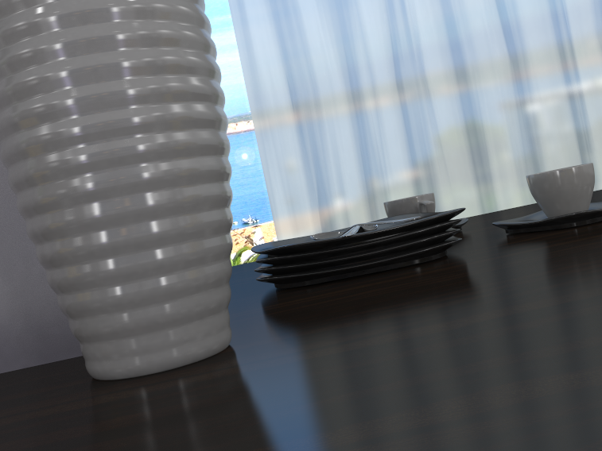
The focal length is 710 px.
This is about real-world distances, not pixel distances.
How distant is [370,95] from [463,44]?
1.83 ft

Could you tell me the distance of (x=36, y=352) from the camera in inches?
22.2

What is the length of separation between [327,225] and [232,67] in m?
0.99

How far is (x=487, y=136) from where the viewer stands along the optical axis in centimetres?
365

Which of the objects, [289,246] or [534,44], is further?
[534,44]

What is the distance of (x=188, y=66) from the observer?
423mm

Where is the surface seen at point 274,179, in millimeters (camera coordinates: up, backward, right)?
(230, -3547, -132)

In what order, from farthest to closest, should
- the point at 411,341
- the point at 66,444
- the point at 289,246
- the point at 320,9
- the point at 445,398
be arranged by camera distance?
the point at 320,9, the point at 289,246, the point at 411,341, the point at 66,444, the point at 445,398

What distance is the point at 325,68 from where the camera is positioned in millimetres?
3549

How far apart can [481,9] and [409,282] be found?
3.32 metres

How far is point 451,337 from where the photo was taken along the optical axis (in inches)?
14.2

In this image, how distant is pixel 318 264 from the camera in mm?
709

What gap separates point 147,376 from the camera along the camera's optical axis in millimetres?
421

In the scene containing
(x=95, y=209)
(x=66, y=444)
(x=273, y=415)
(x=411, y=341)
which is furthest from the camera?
(x=95, y=209)

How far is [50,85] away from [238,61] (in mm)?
3414

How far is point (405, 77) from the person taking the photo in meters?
3.58

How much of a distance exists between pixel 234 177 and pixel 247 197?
126 millimetres

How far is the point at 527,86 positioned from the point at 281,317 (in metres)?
3.43

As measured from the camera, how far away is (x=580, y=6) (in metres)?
3.65

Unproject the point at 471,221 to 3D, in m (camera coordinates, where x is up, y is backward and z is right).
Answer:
(0.01, -1.27, 0.31)

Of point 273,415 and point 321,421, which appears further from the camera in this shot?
point 273,415

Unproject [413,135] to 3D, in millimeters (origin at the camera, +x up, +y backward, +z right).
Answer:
(460, -3581, 575)

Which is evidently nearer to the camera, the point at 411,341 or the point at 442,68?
the point at 411,341
